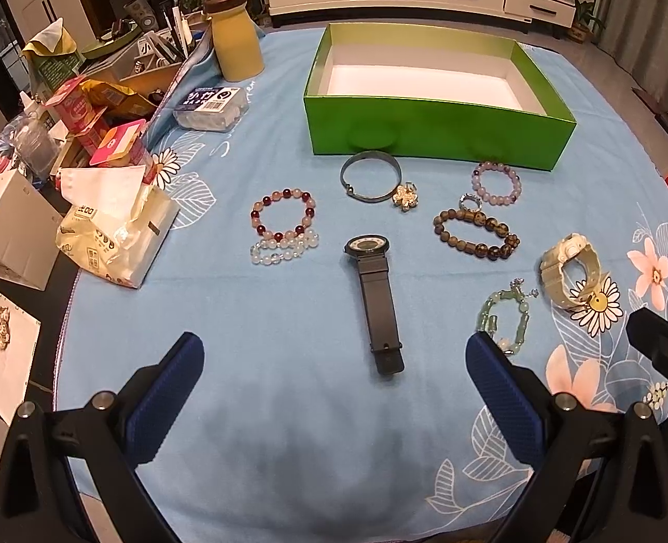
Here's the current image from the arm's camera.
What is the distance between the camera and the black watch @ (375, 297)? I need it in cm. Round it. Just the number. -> 22
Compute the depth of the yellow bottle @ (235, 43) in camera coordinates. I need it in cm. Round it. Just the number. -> 35
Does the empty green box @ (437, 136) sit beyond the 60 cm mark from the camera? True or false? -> False
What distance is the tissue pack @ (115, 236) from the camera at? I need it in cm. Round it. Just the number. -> 23
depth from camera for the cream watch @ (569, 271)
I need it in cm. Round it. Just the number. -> 24
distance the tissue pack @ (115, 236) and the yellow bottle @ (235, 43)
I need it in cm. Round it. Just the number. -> 32
